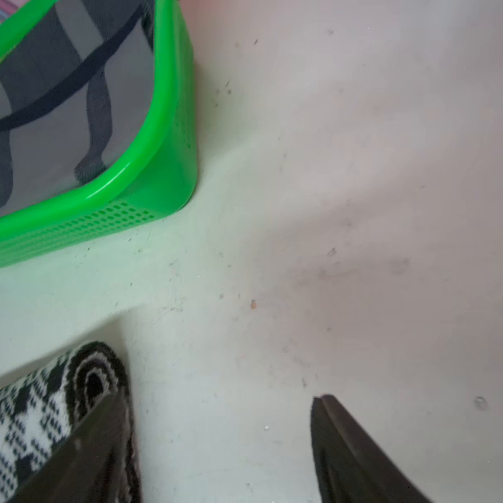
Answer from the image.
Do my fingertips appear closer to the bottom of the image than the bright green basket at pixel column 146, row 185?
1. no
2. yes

2

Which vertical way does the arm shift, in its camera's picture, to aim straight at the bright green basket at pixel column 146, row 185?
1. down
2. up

2

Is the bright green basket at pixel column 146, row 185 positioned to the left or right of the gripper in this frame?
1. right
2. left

2

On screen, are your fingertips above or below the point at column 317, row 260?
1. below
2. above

1

